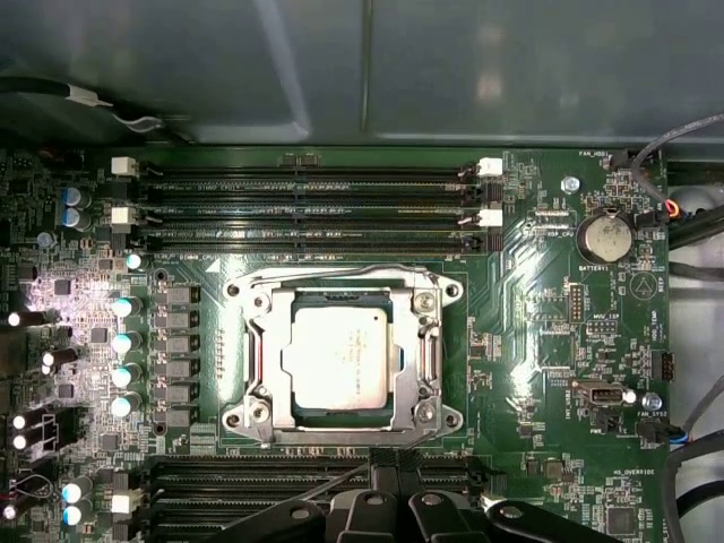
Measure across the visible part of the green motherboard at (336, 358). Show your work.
Physical size ≈ 13.9 cm
Edges: (336, 147), (336, 473)
Apparent size = 473 - 147 = 326 px
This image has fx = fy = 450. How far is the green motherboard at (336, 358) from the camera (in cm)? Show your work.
Distance from the camera = focal length × physical size / apparent size = 450 × 13.9 / 326 = 19.2 cm
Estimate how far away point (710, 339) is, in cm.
20.8
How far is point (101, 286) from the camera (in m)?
0.193
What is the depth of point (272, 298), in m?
0.188
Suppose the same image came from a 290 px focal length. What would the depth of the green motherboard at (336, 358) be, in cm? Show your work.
Distance from the camera = focal length × physical size / apparent size = 290 × 13.9 / 326 = 12.4 cm
